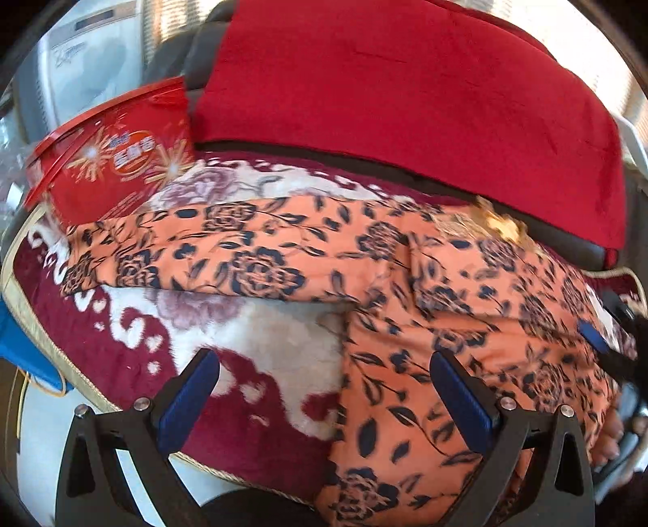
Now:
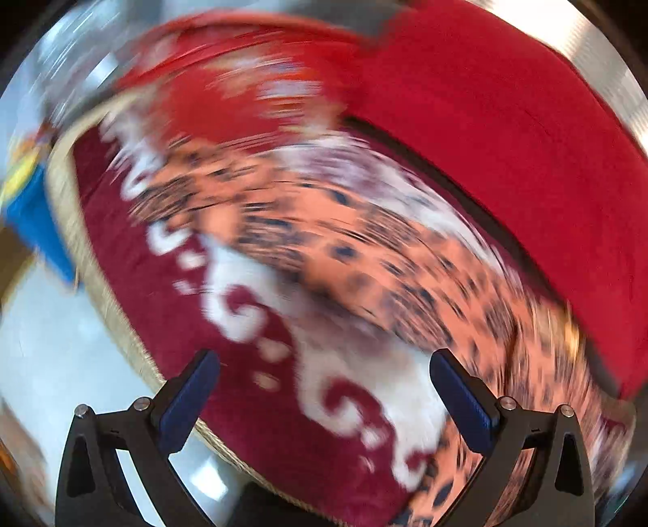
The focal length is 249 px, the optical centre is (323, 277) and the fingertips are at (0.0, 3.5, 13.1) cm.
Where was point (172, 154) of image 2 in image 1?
[72, 240]
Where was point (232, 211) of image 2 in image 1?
[113, 260]
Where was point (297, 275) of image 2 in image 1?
[157, 282]
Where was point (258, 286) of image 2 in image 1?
[138, 303]
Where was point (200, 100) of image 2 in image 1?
[74, 194]
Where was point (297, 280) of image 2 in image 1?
[159, 286]
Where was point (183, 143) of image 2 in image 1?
[75, 229]
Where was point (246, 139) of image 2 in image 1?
[119, 204]
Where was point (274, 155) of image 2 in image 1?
[142, 206]
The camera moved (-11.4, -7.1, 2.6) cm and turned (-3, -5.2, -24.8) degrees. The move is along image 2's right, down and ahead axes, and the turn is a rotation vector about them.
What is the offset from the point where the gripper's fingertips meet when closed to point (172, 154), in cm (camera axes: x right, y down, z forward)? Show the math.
In image 1: (72, 240)
Lens distortion: too large to triangulate
Depth by eye ≈ 22.5 cm
Right of the camera ≈ -17.7 cm
Down from the camera ≈ -14.4 cm
Offset = (right, down, depth) - fingertips = (-17.7, -14.4, 22.5) - (0.0, 3.5, 13.1) = (-17.7, -17.9, 9.4) cm
Would the fingertips close on that exact spot? no
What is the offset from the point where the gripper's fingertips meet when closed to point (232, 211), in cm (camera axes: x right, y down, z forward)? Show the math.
In image 1: (113, 260)
Lens distortion: too large to triangulate
Depth by eye ≈ 21.4 cm
Right of the camera ≈ -8.4 cm
Down from the camera ≈ -6.1 cm
Offset = (right, down, depth) - fingertips = (-8.4, -6.1, 21.4) - (0.0, 3.5, 13.1) = (-8.4, -9.6, 8.3) cm
Would the fingertips close on that exact spot? no
